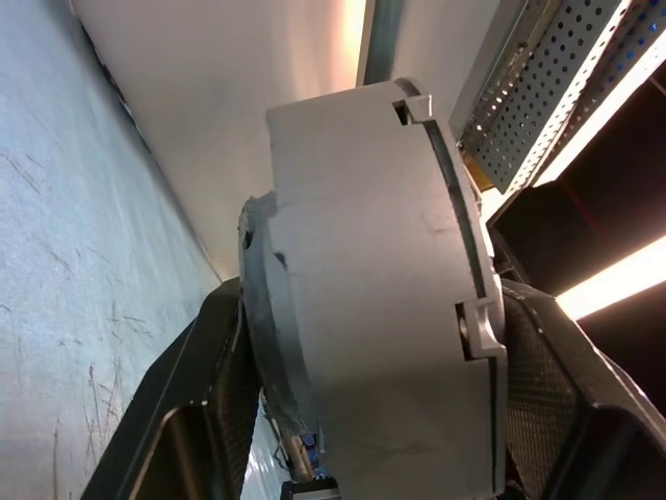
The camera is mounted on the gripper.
the spot at x=43, y=344 vs the spot at x=85, y=110 farther: The spot at x=85, y=110.
depth at the spot at x=521, y=445: 74 millimetres.
range to the spot at x=446, y=189: 74 millimetres.
lens-to-spot at x=370, y=163 distance: 78 millimetres.
d(the spot at x=370, y=163, the spot at x=521, y=445): 59 millimetres.
camera depth of the spot at x=479, y=401: 73 millimetres.
